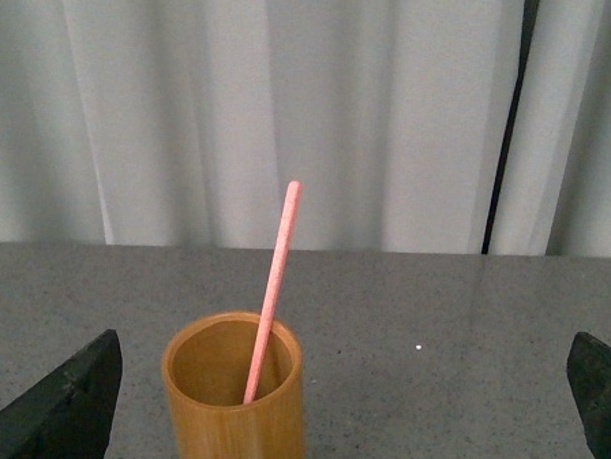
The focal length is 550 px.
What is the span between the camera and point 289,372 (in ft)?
0.998

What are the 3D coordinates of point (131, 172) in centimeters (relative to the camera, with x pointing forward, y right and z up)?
(61.1, -19.8, 6.4)

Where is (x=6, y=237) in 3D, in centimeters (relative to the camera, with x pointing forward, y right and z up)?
(67.5, -38.0, -1.0)

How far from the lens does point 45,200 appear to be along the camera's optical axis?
678 millimetres

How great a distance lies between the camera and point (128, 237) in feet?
2.169

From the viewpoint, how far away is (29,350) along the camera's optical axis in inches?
19.87

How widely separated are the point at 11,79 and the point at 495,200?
0.569m

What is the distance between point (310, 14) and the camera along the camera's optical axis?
1.680 feet

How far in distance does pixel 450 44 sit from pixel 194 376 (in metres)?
0.386

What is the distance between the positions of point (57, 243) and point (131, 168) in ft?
0.501

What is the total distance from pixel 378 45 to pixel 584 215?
321 millimetres

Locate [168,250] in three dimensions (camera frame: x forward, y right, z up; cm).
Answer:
(65.5, -16.7, -2.6)

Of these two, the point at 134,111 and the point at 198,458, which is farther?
the point at 134,111

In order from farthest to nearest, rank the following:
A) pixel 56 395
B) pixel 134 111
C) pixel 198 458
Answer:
pixel 134 111
pixel 198 458
pixel 56 395

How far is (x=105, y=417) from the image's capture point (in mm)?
92

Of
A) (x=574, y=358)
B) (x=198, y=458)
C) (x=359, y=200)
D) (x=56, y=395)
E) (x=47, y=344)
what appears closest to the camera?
(x=56, y=395)

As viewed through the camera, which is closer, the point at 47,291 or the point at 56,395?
the point at 56,395

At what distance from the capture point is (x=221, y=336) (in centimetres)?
34.8

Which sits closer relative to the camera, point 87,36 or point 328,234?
point 87,36

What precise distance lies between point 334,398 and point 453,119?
0.303 meters

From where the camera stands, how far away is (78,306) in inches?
22.07

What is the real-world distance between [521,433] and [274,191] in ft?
1.116

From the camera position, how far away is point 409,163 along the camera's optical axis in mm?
595
